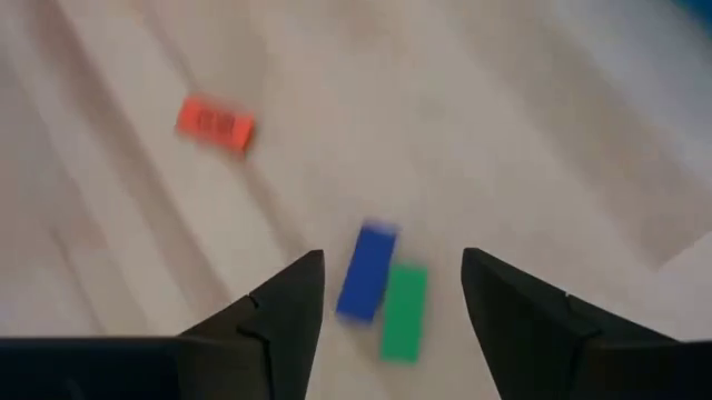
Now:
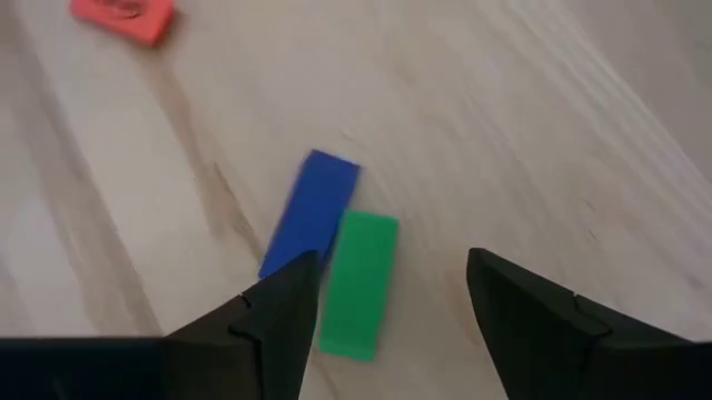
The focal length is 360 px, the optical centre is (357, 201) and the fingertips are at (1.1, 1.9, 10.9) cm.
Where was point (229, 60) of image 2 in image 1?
[298, 158]
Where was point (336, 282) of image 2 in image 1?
[387, 317]
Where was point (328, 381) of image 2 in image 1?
[382, 381]
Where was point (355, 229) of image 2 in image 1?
[397, 278]
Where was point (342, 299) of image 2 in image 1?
[391, 326]
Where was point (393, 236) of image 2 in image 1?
[424, 283]
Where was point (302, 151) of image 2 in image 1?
[357, 224]
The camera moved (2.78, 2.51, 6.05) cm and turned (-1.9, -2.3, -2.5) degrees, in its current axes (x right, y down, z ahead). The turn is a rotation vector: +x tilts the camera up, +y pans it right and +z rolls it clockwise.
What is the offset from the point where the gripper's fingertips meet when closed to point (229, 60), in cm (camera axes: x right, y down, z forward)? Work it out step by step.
In image 1: (298, 158)
Lens distortion: small
Corrected for the turn = (298, 158) rotated by (1.9, 2.3, 2.5) degrees = (315, 144)
Parallax in x = 315 − 229 = 86 px
Pixels from centre = 315 − 357 = -42 px
Depth = (focal length × move right − pixels from centre × move ahead) / parallax = (360 × 2.78 − (-42) × 6.05) / 86 = (1000.8 − (-254.1)) / 86 = 1254.9 / 86 = 14.6 cm
Right of the camera = (x − centre x) × depth / focal length = (229 − 357) × 14.6 / 360 = -5.2 cm
Down from the camera = (y − centre y) × depth / focal length = (60 − 201) × 14.6 / 360 = -5.7 cm
From the fingertips = (right, down, depth) − fingertips = (-5.2, -5.7, 14.6) − (1.1, 1.9, 10.9) = (-6.3, -7.6, 3.7) cm
Is that point where the fingertips would close? no
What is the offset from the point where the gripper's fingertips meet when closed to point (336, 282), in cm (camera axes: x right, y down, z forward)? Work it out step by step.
In image 1: (387, 317)
Lens distortion: small
Corrected for the turn = (387, 317) rotated by (1.9, 2.3, 2.5) degrees = (396, 306)
Parallax in x = 396 − 336 = 60 px
Pixels from centre = 396 − 357 = 39 px
Depth = (focal length × move right − pixels from centre × move ahead) / parallax = (360 × 2.78 − 39 × 6.05) / 60 = (1000.8 − 235.95) / 60 = 764.85 / 60 = 12.7 cm
Right of the camera = (x − centre x) × depth / focal length = (336 − 357) × 12.7 / 360 = -0.7 cm
Down from the camera = (y − centre y) × depth / focal length = (282 − 201) × 12.7 / 360 = 2.9 cm
From the fingertips = (right, down, depth) − fingertips = (-0.7, 2.9, 12.7) − (1.1, 1.9, 10.9) = (-1.8, 1.0, 1.8) cm
Is that point where the fingertips would close? maybe
